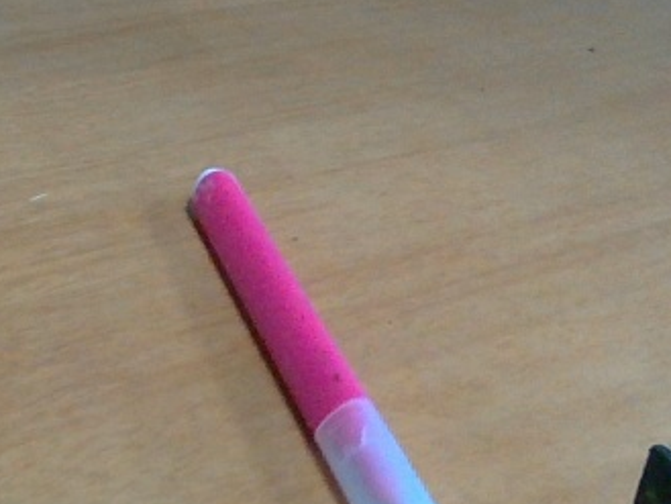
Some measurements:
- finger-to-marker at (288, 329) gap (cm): 9.9
